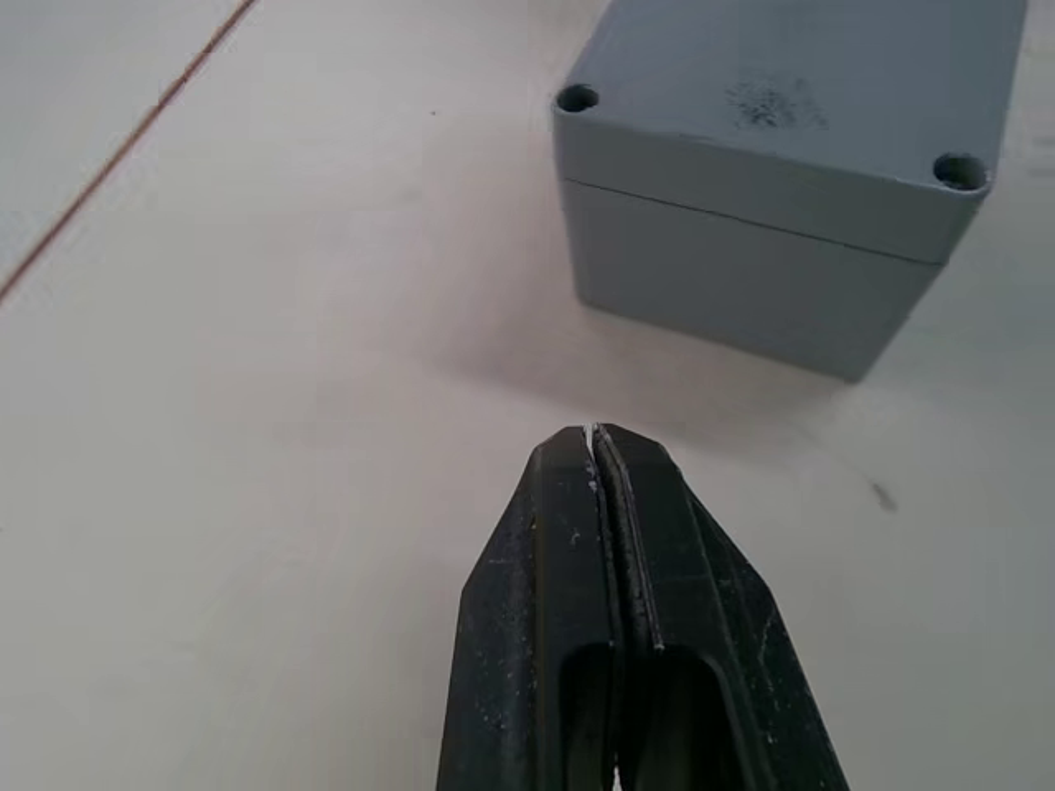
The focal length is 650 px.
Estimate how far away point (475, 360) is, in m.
0.158
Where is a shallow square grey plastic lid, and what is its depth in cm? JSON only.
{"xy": [854, 89], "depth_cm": 10.8}
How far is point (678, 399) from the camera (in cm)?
14.7
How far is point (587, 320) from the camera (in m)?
0.160
